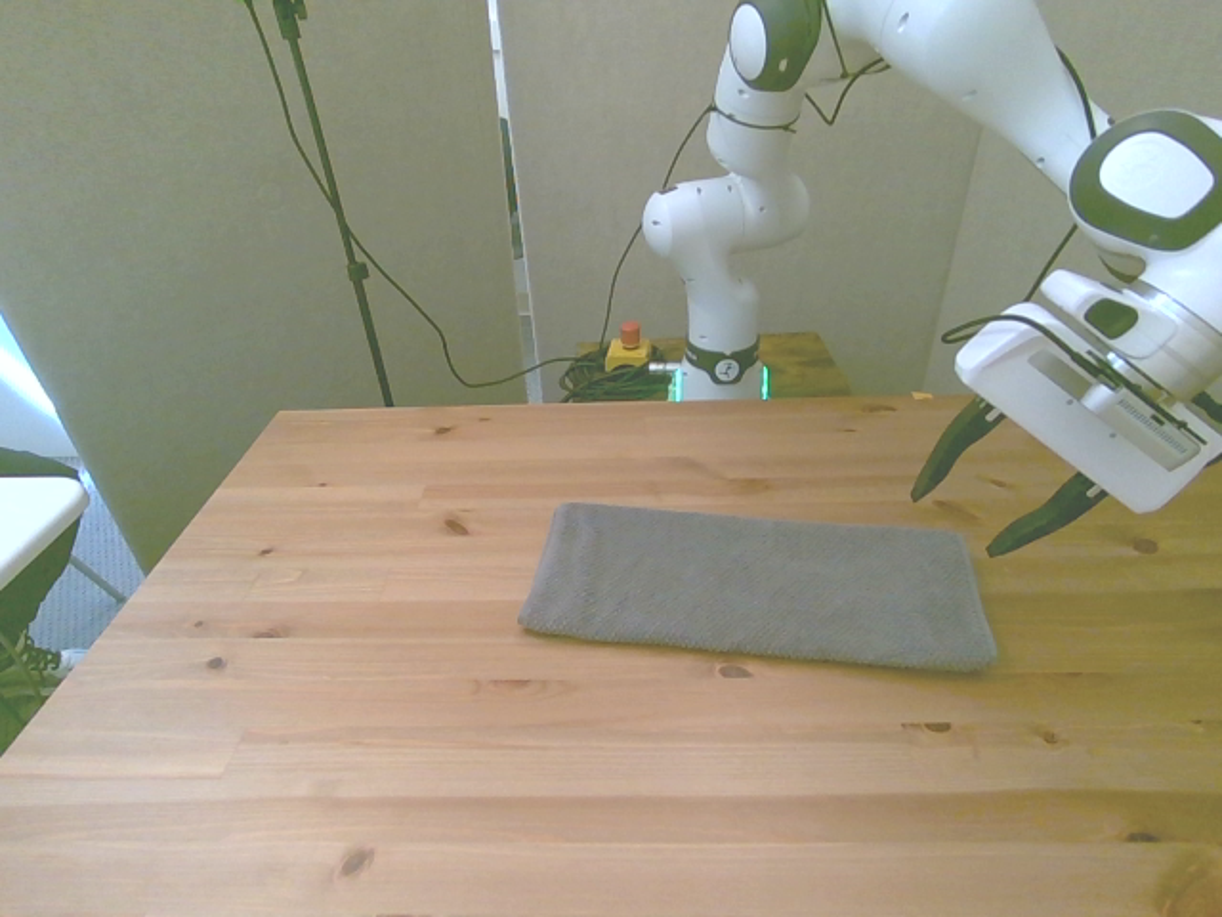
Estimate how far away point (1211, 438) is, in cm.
54.4
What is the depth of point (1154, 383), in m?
0.522
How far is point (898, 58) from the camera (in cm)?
67.1
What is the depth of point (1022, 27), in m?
0.608
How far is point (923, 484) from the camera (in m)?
0.608
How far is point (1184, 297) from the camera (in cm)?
49.5
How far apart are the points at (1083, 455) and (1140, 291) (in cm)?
12.5
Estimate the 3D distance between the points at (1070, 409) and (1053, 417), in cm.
1.2
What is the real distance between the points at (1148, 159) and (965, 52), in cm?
19.1
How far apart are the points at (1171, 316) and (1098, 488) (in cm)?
14.6
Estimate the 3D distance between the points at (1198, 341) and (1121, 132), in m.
0.158
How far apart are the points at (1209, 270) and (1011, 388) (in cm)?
13.7
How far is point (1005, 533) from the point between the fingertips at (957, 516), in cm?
4.3
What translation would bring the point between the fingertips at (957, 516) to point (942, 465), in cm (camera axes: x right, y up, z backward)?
-2.6, 4.4, 3.0
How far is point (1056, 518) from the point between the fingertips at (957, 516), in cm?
7.3
